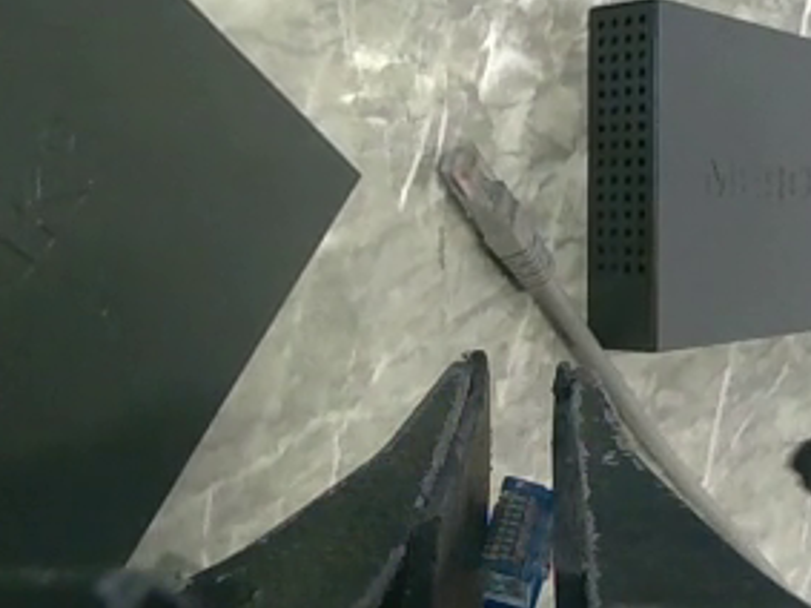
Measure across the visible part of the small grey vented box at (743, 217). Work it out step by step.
Actual size ≈ 9.6 cm
Opposite edges: (743, 24), (743, 336)
Apparent size = 336 - 24 = 312 px
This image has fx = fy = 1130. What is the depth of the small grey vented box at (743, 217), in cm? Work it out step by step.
Distance = focal length · actual size / apparent size = 1130 · 9.6 / 312 = 34.8 cm
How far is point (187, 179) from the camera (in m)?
0.203
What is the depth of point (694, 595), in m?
0.079
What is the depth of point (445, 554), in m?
0.087
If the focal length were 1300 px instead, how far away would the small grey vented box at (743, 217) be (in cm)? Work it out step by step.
Distance = focal length · actual size / apparent size = 1300 · 9.6 / 312 = 40.0 cm
